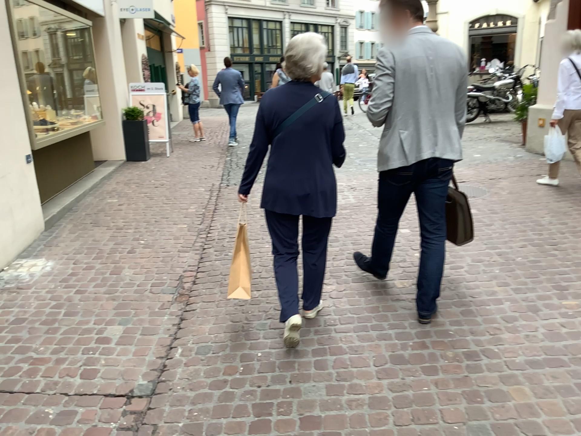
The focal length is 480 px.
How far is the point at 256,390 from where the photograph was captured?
2.28 m

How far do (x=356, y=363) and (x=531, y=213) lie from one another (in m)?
2.84

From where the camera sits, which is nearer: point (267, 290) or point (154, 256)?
point (267, 290)

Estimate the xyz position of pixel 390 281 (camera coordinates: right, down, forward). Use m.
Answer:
(0.70, 0.43, 3.24)

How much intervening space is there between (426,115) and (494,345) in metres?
1.22

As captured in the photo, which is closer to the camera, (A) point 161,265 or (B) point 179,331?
(B) point 179,331

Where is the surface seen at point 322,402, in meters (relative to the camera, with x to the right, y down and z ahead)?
(0.16, 0.82, 2.16)

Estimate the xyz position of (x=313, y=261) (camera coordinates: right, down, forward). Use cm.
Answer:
(16, 24, 271)

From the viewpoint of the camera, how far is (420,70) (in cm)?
242

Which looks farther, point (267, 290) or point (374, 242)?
point (267, 290)

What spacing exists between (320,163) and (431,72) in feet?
2.38

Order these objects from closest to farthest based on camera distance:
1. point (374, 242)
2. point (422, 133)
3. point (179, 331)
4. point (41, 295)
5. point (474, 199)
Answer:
1. point (422, 133)
2. point (179, 331)
3. point (374, 242)
4. point (41, 295)
5. point (474, 199)

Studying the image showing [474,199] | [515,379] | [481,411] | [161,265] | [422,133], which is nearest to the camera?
[481,411]

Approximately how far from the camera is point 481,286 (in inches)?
121

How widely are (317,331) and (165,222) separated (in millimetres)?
2658

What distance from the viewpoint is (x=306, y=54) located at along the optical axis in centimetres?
227

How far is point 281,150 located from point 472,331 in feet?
4.62

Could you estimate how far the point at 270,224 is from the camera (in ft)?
8.44

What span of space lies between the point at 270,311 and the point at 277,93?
1.37 metres

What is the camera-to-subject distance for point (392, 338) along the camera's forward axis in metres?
2.61

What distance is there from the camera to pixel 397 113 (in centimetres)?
248

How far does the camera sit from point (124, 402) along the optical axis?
228 centimetres

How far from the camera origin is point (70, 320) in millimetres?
3023
